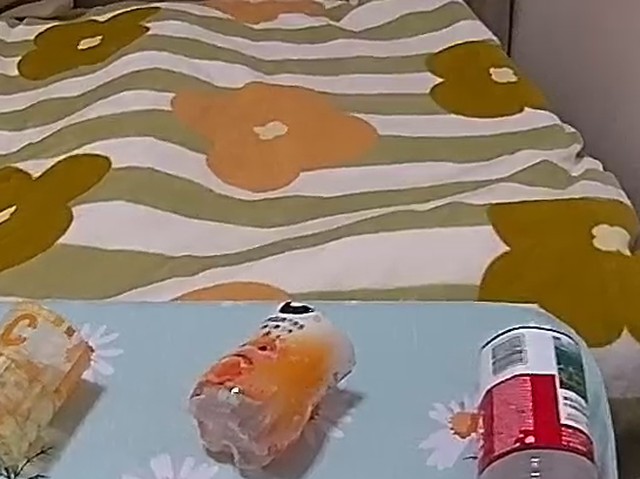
1. Once the image is turned upside down by a half-turn rotation, is the red cup near (538, 433) on the left or right of the orange cup near (274, 389)? Format: JSON
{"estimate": "left"}
2. Is a leftward move in the image the correct choice for getting from the yellow cup near (21, 395) to the orange cup near (274, 389)? Format: JSON
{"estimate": "no"}
3. Which side of the red cup near (538, 433), left or right from the camera's view, is nearer to the yellow cup near (21, 395) for a hand to reach in? Format: JSON
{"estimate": "left"}
